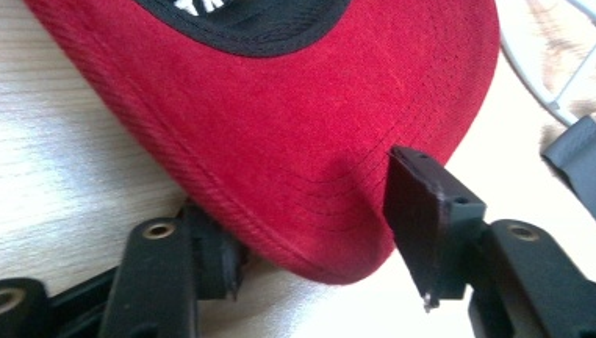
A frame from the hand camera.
distance the red brim located at <285, 122> to the spot at pixel <24, 107>: 7 centimeters
distance camera to the spot at pixel <224, 49>: 10 centimeters
the red brim located at <285, 122> distance from lens: 10 centimeters
